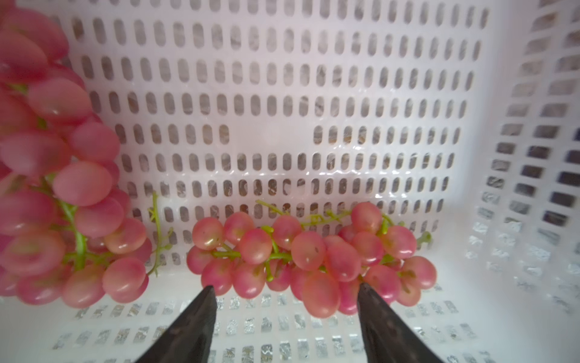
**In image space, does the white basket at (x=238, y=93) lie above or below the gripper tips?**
above

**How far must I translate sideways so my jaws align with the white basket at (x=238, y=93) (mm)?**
28mm to the left

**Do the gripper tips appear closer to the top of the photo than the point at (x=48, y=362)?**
yes

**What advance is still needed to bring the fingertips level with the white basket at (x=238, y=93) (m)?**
0.061m

